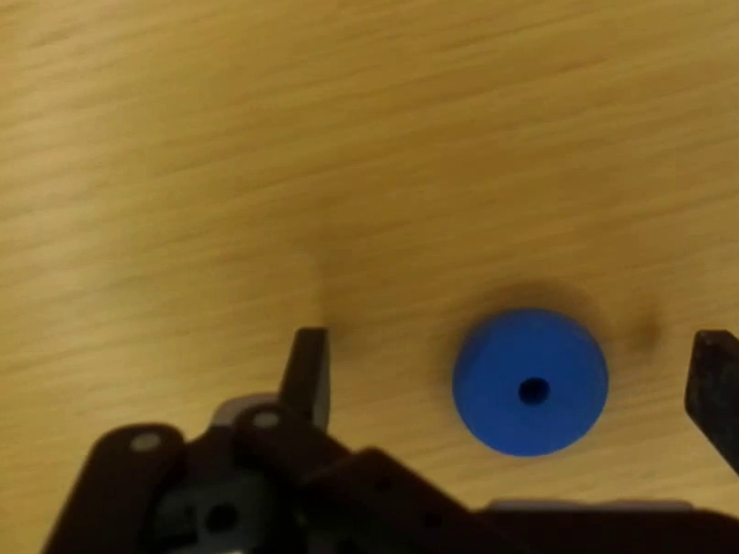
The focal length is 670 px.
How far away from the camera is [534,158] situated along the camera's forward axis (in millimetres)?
156

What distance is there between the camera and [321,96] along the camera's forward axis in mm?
152

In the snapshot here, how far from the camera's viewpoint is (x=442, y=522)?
85mm

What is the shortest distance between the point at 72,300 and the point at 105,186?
0.031m

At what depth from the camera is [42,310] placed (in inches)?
6.67

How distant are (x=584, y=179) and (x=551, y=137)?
0.52 inches

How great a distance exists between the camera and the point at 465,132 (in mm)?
155

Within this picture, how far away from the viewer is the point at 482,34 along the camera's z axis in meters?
0.148

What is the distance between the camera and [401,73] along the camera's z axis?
0.151 metres

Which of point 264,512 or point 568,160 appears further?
point 568,160

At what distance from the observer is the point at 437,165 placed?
15.7cm

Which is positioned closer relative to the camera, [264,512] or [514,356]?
[264,512]

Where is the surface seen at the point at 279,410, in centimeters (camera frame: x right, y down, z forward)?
(-1.5, 2.3, 11.8)

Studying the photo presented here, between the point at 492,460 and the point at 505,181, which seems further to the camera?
the point at 492,460

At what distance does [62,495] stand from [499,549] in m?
0.149

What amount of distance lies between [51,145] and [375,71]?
0.077 metres

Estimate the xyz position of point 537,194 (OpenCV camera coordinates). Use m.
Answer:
(0.040, -0.020, 0.159)

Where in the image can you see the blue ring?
[525, 354]
